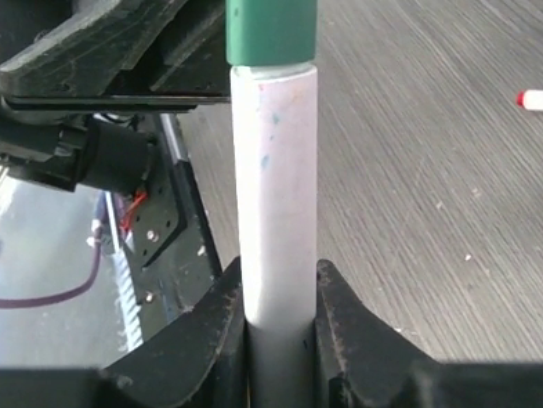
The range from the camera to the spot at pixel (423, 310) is 0.31 m.
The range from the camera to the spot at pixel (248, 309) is 0.10 m.
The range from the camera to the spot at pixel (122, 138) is 0.54 m.
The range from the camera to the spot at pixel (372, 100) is 0.38 m.
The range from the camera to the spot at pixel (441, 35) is 0.35 m.
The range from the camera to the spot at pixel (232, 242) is 0.45 m.
